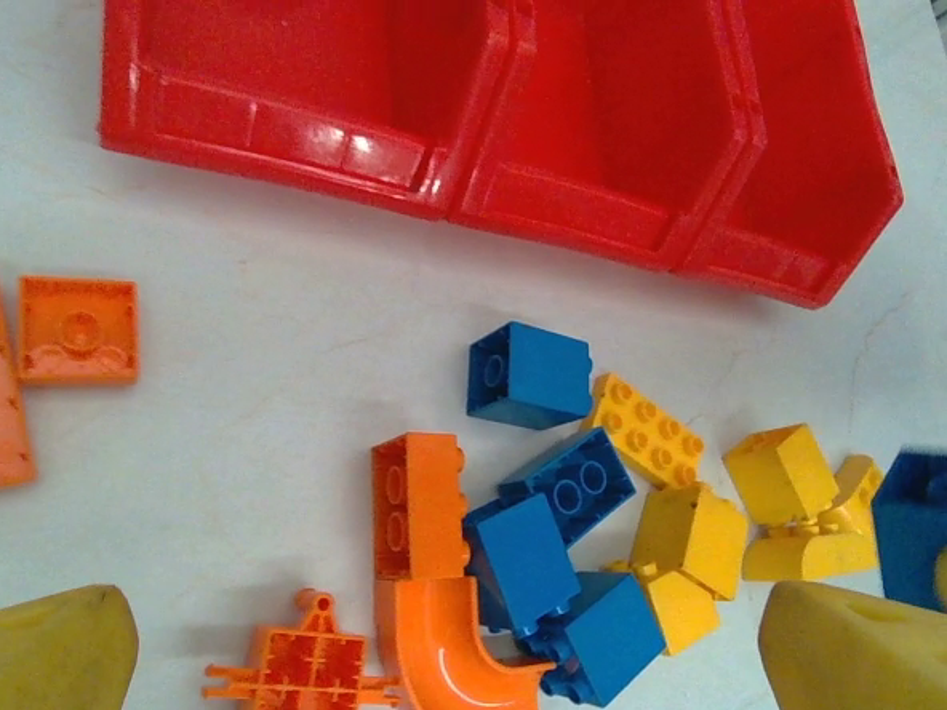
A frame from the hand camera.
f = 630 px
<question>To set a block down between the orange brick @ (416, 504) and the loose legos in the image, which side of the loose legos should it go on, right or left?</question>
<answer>left</answer>
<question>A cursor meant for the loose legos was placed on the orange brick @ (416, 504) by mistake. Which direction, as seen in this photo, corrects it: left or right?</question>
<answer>right</answer>
